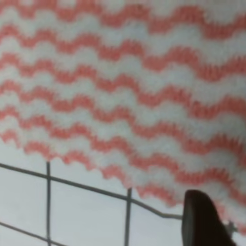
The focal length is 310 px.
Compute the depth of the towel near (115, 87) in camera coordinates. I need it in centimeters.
13.6 centimeters
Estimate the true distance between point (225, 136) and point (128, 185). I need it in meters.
0.049 meters
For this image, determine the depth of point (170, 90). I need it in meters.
0.127 meters
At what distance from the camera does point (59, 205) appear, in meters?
0.166 meters
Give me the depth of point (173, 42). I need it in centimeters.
12.3 centimeters
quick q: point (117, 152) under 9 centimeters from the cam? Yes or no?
no
